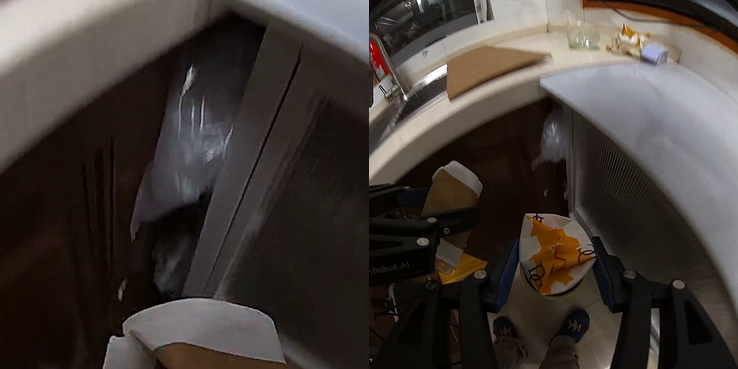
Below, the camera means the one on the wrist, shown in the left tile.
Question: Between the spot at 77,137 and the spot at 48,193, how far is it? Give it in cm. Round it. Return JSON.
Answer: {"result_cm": 3}

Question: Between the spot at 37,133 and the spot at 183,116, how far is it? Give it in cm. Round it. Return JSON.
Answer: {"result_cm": 12}

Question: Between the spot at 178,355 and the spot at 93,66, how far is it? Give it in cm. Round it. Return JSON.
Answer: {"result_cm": 11}

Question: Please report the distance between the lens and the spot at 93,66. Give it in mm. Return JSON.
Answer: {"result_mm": 159}

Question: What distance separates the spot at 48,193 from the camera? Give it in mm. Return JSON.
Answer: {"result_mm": 208}

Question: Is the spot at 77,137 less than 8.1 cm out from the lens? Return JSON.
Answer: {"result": false}

